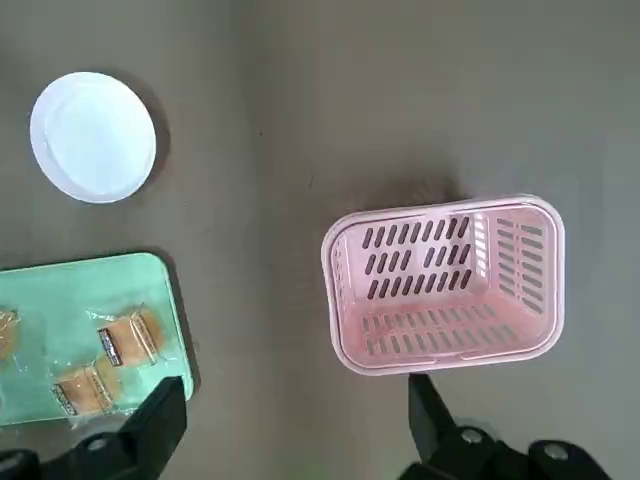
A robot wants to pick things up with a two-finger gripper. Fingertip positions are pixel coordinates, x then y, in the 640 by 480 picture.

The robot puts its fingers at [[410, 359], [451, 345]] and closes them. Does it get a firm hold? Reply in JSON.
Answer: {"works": false, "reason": "too_narrow"}

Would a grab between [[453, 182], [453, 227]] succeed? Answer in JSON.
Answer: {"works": true}

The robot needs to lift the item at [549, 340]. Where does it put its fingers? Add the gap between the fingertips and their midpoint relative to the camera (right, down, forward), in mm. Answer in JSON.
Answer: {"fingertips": [[438, 194], [443, 219]], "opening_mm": 32, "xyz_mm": [144, -42, 466]}

